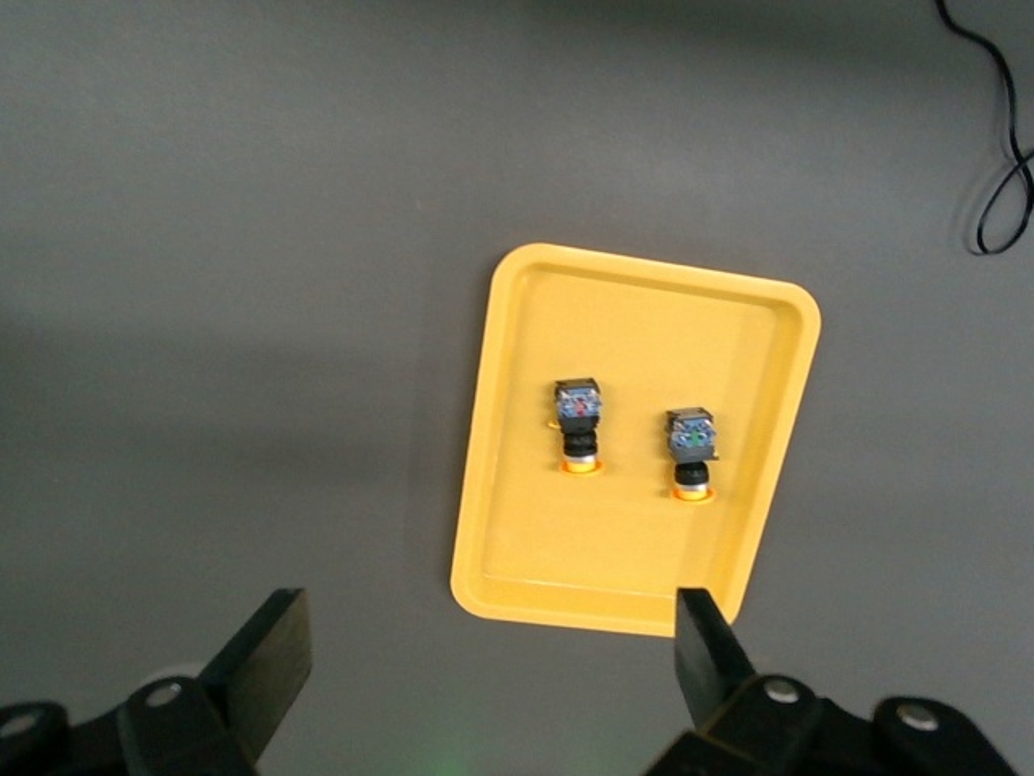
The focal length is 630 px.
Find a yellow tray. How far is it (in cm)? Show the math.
Location: (558, 548)
Endpoints: (472, 423), (777, 470)
Apparent size = √((777 − 472)² + (470 − 423)²) = 309 px
True size ≈ 26.2 cm
Depth = focal length × true size ÷ apparent size = 630 × 26.2 ÷ 309 = 53.4 cm
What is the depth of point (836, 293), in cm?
51.8
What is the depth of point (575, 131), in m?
0.476
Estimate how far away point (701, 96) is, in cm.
47.2
